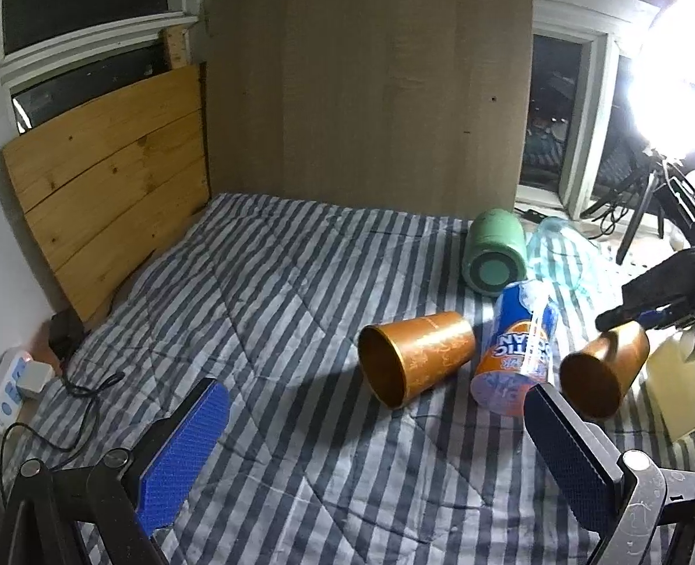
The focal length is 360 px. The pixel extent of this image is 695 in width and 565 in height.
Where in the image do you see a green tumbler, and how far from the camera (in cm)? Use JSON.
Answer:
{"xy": [496, 257], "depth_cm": 38.4}

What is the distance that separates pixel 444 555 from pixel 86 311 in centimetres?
54.4

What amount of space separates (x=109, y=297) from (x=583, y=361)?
63.2 cm

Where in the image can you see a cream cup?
[679, 392]

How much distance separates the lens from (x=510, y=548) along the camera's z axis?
194mm

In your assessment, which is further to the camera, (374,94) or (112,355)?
(374,94)

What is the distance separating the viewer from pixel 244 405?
319 mm

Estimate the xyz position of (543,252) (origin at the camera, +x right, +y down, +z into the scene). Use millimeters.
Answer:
(258, -39, 425)

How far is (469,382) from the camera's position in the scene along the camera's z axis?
0.324m

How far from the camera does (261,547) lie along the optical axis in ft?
0.701

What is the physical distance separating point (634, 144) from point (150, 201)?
878 millimetres

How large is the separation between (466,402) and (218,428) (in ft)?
0.858

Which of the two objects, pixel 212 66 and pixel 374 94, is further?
pixel 212 66

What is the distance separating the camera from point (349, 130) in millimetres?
539

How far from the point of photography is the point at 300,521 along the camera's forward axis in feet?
0.761

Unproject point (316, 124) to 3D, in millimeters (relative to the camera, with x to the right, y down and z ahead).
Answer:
(-55, -260, 552)

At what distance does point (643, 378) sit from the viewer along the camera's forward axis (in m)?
0.287

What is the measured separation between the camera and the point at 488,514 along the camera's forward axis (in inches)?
8.72

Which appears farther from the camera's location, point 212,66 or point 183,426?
point 212,66
